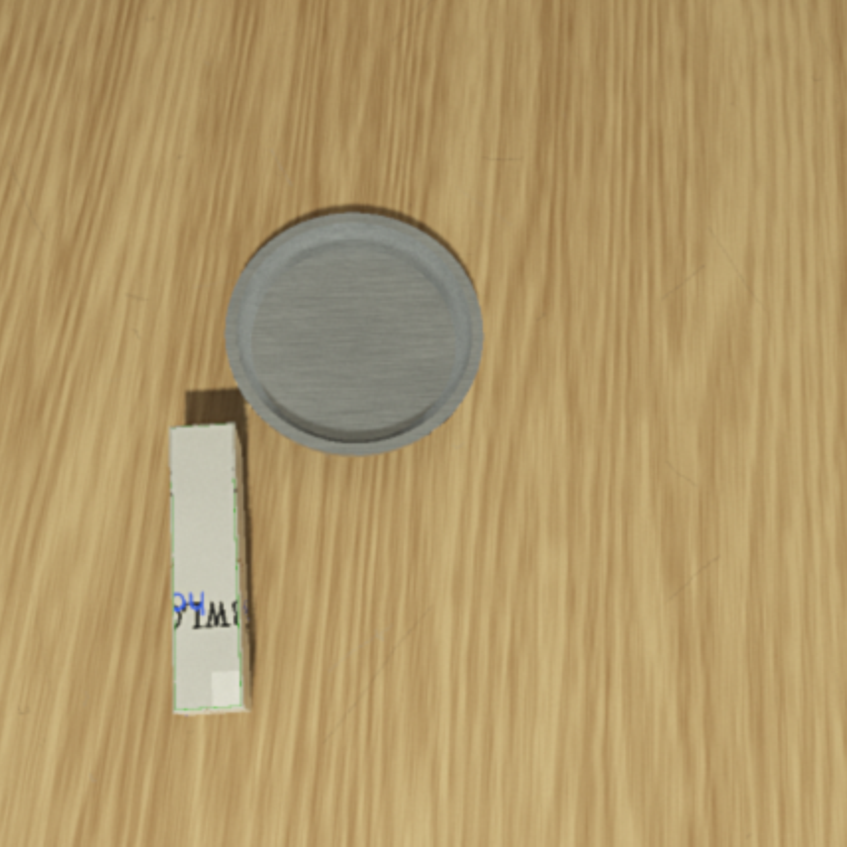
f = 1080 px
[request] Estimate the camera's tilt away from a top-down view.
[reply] 17°
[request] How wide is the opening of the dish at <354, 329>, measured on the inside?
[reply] 2.8 inches
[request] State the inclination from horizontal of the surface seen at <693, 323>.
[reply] 0°
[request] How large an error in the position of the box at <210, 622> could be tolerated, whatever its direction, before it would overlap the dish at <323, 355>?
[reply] 0.4 inches
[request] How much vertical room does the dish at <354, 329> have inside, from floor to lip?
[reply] 0.4 inches
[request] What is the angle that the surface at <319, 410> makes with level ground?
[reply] 0°
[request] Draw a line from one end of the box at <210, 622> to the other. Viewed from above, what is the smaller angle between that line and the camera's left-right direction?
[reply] 85°
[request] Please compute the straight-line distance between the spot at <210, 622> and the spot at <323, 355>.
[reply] 3.7 inches
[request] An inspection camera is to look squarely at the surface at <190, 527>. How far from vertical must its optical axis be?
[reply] 0°
